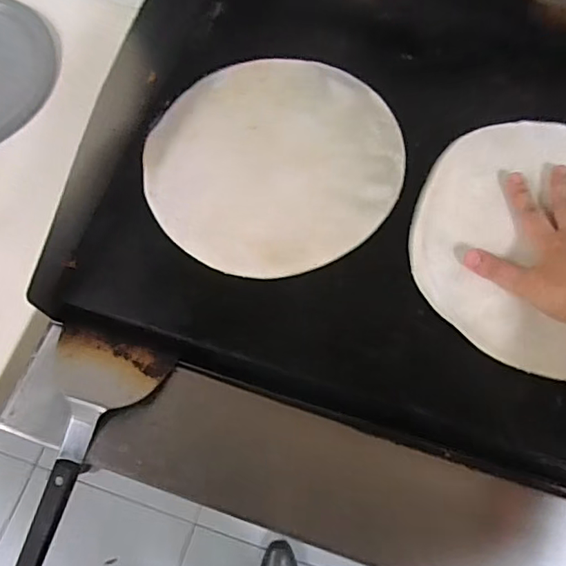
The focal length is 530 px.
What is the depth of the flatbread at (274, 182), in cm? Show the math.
Opposite edges: (141, 168), (405, 168)
Physical span ≈ 25.8 cm
Span in the image = 405 − 141 = 264 px
Depth = focal length × physical span ÷ span in the image = 530 × 25.8 ÷ 264 = 51.8 cm
